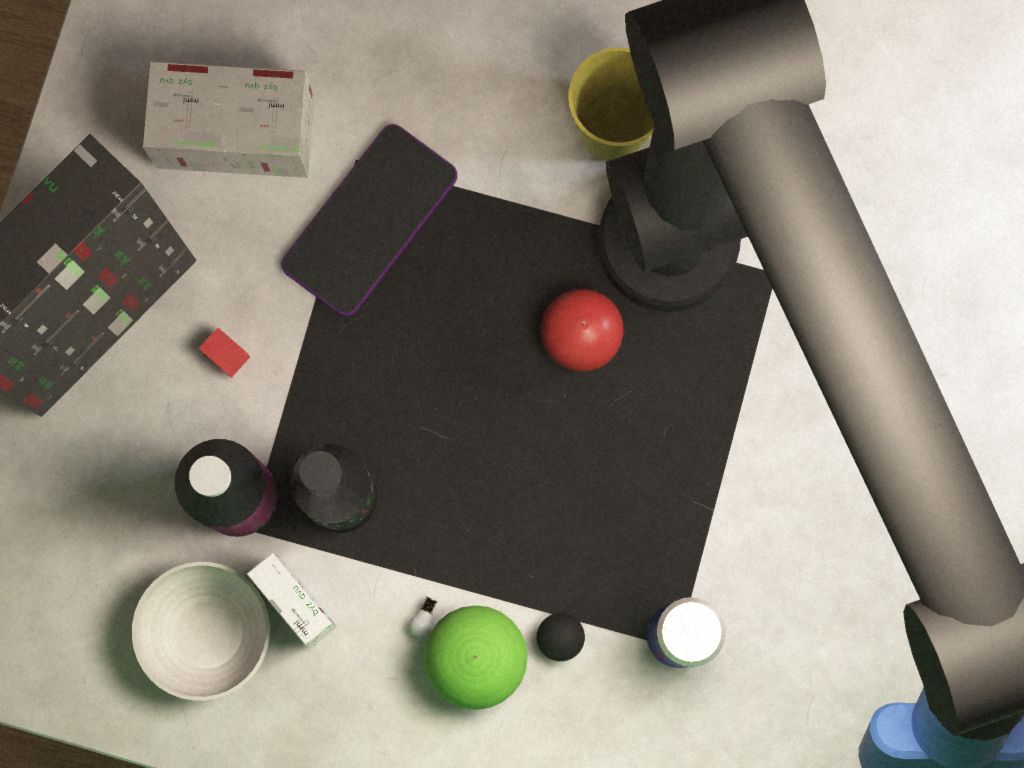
depth at the bulb near column 422, row 619 ... 1.87 metres.
depth to the bowl near column 200, row 631 ... 1.88 metres.
the box near column 228, row 119 range from camera ... 1.86 metres.
greater camera distance (the bottle near column 334, row 488, the spot at column 902, row 49) ... The spot at column 902, row 49.
